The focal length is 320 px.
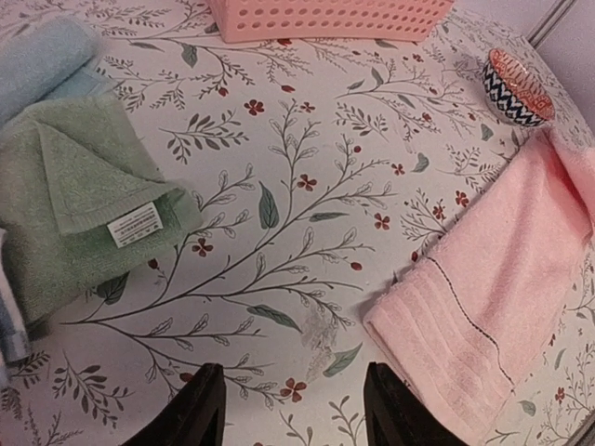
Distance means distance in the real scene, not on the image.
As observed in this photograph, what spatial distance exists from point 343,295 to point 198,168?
13.0 cm

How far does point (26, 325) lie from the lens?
0.128m

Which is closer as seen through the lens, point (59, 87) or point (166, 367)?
point (166, 367)

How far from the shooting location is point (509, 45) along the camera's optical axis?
1.580 feet

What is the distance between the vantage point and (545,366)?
210 millimetres

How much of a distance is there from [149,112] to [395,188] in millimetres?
205

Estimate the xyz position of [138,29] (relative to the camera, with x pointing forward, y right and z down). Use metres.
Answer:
(0.262, -0.162, -0.197)

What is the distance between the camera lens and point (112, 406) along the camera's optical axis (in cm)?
13.9

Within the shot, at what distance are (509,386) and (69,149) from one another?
0.363 meters

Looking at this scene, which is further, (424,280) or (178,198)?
(424,280)

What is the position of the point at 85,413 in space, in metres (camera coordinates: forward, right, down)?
(0.133, -0.122, 0.114)

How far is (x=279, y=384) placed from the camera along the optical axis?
6.62 inches

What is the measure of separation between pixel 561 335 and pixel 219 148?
0.368m

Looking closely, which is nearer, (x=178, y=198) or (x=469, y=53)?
(x=178, y=198)

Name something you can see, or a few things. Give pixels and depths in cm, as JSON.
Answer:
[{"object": "folded sage green towel", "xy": [84, 204], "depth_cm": 15.8}, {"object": "plain light blue towel", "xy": [42, 65], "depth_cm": 17.2}]

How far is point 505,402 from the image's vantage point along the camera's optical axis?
0.614 feet

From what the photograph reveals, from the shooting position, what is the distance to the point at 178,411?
64mm

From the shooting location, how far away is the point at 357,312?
0.645 feet
